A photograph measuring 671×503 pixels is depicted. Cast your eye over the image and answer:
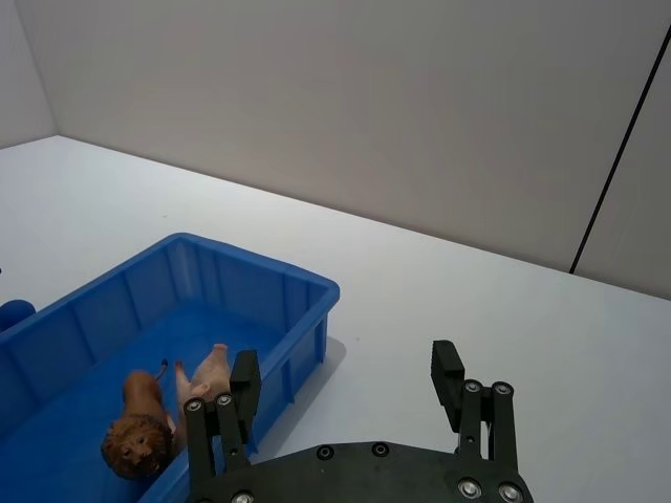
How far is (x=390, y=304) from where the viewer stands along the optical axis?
16.66 inches

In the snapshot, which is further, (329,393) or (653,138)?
(653,138)

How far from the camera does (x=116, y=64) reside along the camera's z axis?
65.2 centimetres

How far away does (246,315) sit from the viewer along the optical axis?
15.39 inches

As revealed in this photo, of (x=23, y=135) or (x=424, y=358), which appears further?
(x=23, y=135)

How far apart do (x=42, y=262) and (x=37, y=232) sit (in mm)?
77

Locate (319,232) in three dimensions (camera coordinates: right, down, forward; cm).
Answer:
(-1.9, -2.6, 53.6)

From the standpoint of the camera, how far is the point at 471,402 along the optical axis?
14.5 centimetres

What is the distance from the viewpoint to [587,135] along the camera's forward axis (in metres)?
0.402

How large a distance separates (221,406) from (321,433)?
0.587 feet

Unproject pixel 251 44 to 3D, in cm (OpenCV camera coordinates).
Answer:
(-10.7, -26.7, 52.7)

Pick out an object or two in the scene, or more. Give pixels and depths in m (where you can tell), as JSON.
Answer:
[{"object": "pig", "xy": [204, 375]}, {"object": "lion", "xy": [137, 441], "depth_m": 0.220}, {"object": "box wall", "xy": [253, 277], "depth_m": 0.364}]

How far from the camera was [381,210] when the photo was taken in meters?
0.561

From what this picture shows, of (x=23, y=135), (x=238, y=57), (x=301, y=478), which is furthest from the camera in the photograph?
(x=23, y=135)

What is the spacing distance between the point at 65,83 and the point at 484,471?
899 mm

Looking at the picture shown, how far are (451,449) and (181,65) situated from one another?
59.4 cm

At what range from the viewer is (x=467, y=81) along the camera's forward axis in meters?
0.433

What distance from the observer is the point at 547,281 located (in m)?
0.451
